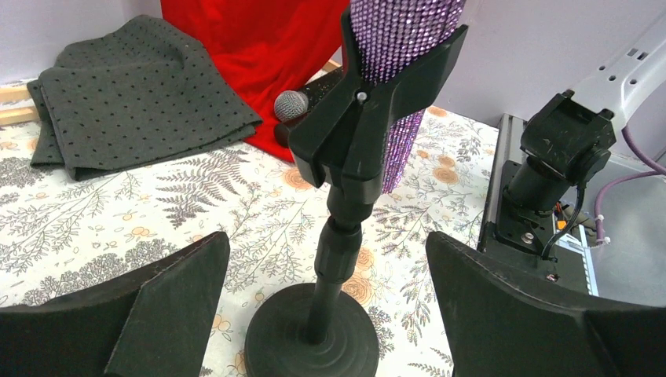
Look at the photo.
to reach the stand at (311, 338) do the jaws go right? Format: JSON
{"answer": false}
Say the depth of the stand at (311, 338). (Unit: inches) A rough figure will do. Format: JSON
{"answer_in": 10}
